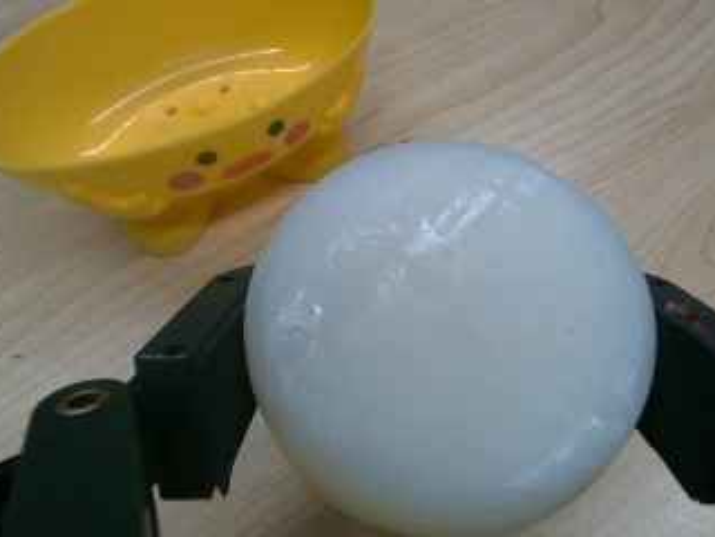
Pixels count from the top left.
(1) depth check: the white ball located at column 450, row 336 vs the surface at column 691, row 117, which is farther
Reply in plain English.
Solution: That would be the surface at column 691, row 117.
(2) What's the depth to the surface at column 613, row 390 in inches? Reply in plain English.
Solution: It's 2.5 in away.
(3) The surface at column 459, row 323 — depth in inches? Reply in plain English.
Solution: It's roughly 2.6 in from the lens.
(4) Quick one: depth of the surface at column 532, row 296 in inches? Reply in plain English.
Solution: The depth is 2.7 in.
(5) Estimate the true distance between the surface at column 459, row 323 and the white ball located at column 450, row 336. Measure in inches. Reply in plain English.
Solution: Close to 0.1 in.
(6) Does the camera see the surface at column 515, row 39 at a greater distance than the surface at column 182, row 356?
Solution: Yes.
